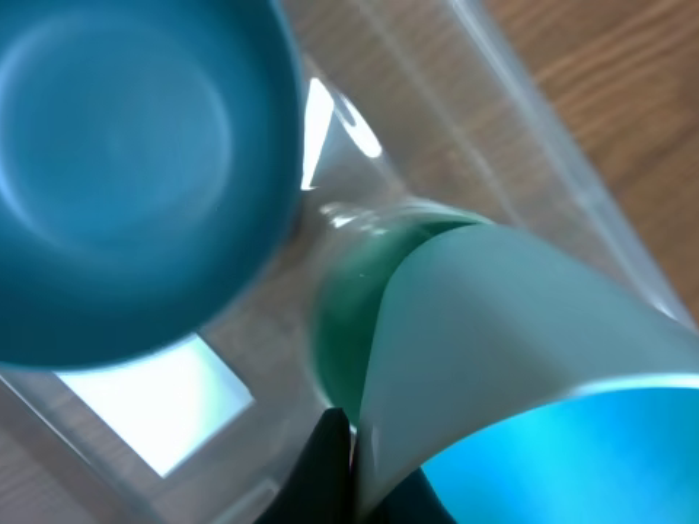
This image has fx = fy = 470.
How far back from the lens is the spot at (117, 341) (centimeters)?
18.1
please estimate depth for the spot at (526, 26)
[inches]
10.0
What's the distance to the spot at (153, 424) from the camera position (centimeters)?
26.9
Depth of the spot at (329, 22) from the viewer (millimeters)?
246
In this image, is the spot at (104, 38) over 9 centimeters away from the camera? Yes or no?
yes
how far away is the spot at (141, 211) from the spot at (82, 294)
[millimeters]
47
